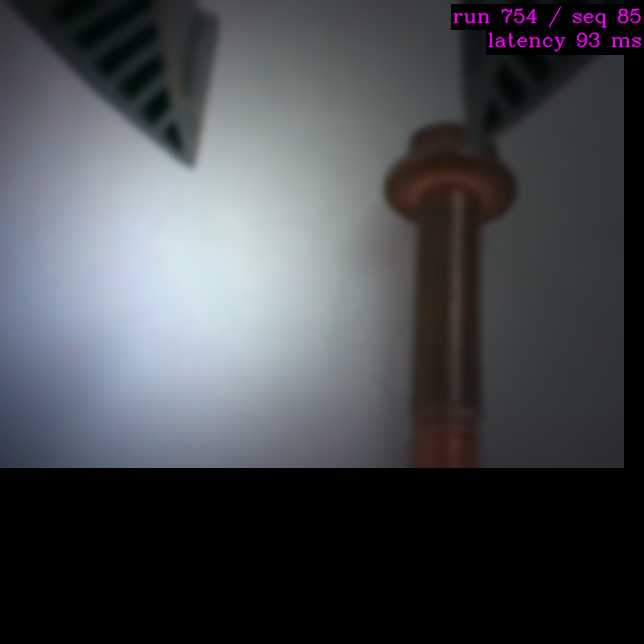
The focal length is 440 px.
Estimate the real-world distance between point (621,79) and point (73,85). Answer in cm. The distance is about 18.1cm.
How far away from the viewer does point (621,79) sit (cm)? Close to 13.0cm.
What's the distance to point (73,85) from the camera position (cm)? Its depth is about 16.3cm.
